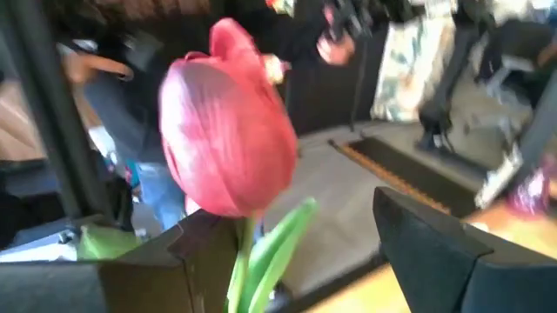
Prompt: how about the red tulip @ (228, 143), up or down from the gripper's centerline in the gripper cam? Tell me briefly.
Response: I'd say up.

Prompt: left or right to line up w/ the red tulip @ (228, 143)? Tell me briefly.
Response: My answer: left.

